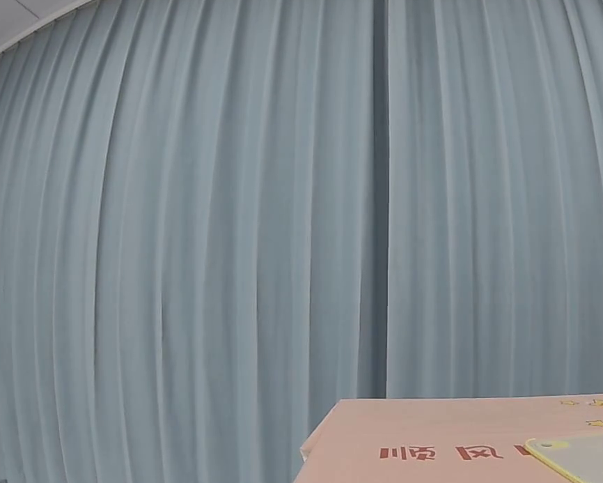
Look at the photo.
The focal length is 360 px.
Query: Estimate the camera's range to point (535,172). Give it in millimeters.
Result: 1158 mm, roughly.
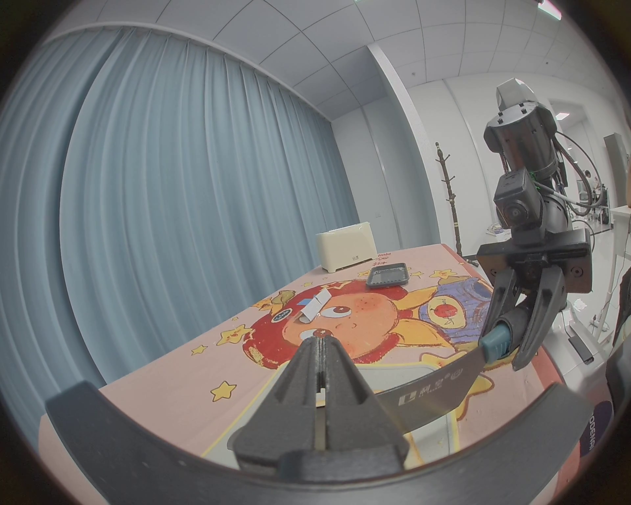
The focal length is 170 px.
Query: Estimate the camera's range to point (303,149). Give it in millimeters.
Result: 1792 mm, roughly.
